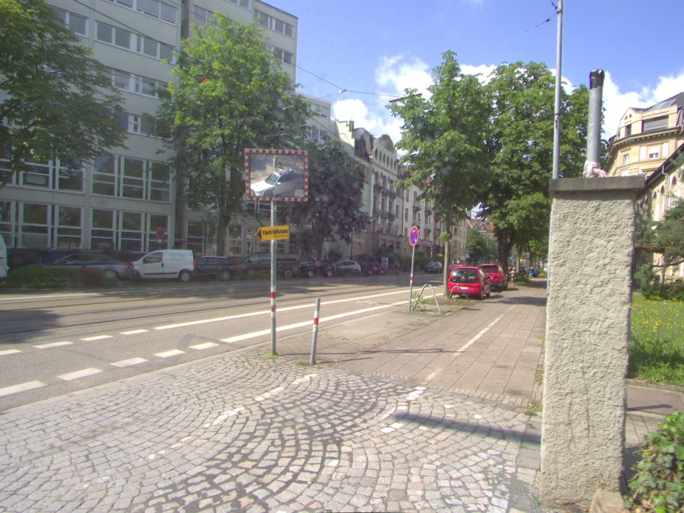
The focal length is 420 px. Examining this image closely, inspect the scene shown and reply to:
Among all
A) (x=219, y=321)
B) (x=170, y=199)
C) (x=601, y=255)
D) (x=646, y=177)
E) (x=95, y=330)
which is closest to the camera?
(x=646, y=177)

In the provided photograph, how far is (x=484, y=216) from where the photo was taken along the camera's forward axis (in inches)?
1234

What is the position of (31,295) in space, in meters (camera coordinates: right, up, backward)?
(-9.95, -1.20, -13.93)

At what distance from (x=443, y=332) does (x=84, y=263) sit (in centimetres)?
1736

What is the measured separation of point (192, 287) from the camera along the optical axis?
19.2 m

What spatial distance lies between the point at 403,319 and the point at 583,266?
9.15m

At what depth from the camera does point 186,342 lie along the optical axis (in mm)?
7606

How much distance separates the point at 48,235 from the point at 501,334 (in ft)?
98.2

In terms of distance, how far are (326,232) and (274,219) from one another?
8.28 metres

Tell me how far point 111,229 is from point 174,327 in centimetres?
2507

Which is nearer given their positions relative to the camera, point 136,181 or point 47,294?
point 47,294

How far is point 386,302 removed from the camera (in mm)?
16518

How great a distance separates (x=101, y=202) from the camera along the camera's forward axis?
29906mm

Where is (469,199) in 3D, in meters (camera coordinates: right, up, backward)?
(5.32, 2.30, -17.26)

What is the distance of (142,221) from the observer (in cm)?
3145

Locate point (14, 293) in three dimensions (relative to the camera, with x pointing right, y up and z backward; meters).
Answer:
(-10.55, -1.17, -14.03)

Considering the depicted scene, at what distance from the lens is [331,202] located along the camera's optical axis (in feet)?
125

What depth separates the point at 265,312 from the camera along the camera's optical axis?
11.7m

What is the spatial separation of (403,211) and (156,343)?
69986mm

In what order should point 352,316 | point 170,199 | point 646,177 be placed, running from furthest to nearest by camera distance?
1. point 170,199
2. point 352,316
3. point 646,177

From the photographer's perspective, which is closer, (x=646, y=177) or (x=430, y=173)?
(x=646, y=177)

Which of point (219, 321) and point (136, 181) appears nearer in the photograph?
point (219, 321)

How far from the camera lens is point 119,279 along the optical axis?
62.3 ft
